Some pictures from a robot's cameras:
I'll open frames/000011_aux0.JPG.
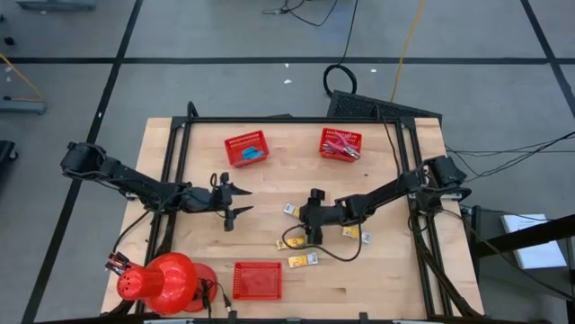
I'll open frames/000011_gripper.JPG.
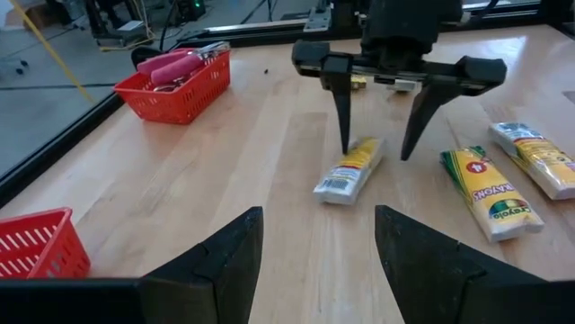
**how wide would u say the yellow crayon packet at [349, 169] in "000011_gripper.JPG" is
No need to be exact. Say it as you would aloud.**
Thirty-one millimetres

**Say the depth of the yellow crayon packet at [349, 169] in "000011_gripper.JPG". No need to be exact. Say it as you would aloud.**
Two hundred sixty-four millimetres

